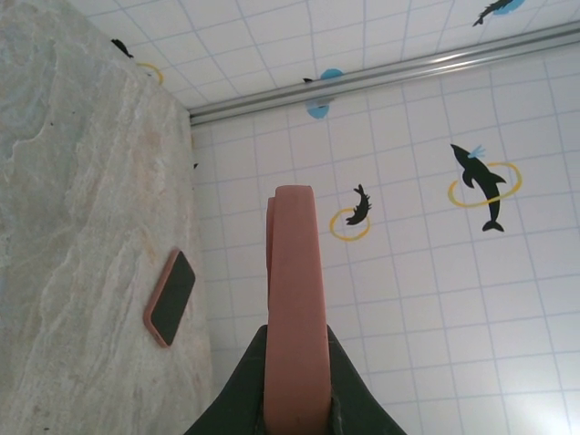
<question>how far away is the point at column 129, row 15 from the camera in this shot
Measure in centimetres. Digits only.</question>
<answer>50.1</answer>
<question>The point at column 391, row 291 to the point at column 494, row 389, how far, in centimetres? Digits only.</question>
<answer>24.9</answer>
<question>Tell me the distance between the camera and the point at column 160, row 80. Measure in centimetres. Digits only.</question>
<answer>66.8</answer>
<question>the depth at the point at column 280, row 295, in centimetres? Digits only.</question>
<answer>7.9</answer>
<question>I want to know how far the point at column 413, row 308 is from the camera. Measure in centimetres. Digits only.</question>
<answer>68.5</answer>
